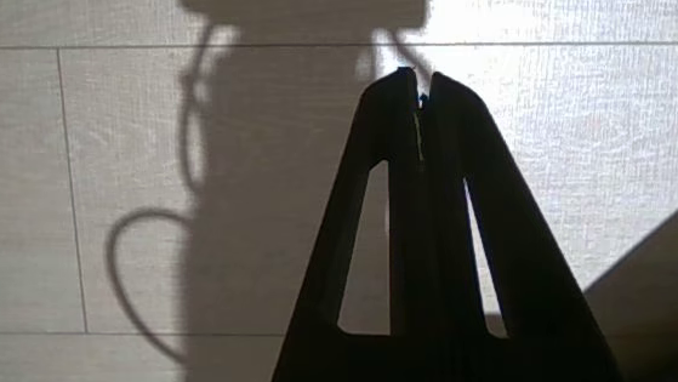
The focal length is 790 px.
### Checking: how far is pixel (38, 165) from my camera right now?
approximately 518 millimeters

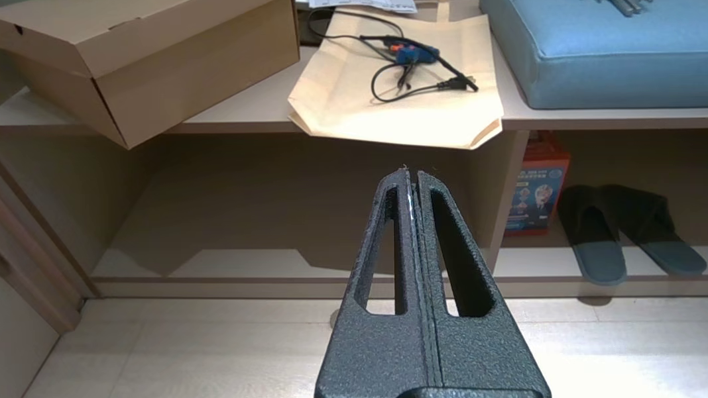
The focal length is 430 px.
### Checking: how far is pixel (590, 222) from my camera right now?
approximately 869 millimeters

